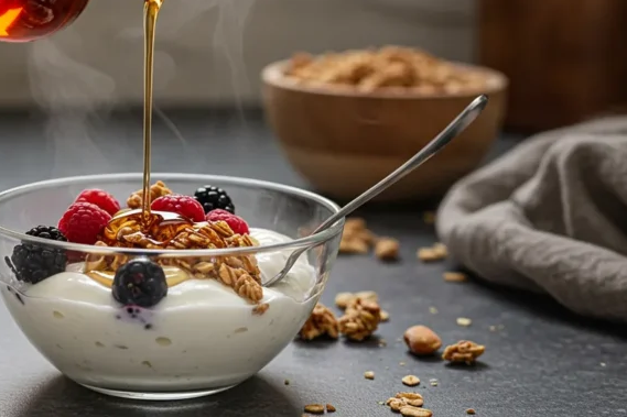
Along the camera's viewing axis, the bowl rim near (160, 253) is 74.2 cm out.
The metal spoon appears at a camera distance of 83.0 cm.
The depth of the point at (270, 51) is 138.8 cm.
